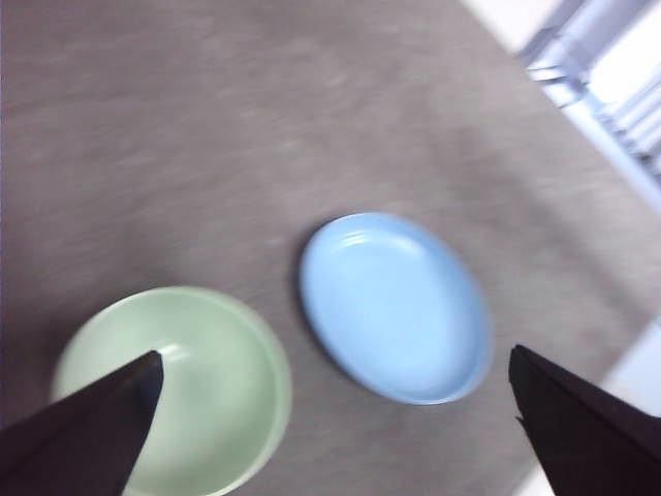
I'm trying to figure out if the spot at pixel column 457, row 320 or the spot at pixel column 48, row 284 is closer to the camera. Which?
The spot at pixel column 48, row 284.

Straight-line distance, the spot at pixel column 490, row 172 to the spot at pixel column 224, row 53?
About 403 millimeters.

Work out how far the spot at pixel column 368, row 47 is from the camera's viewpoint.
About 741 millimeters.

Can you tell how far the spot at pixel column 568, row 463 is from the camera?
About 96 millimeters.

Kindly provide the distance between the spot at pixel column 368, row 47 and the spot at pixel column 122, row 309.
About 592 millimeters.

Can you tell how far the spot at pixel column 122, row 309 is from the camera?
About 308 millimeters.

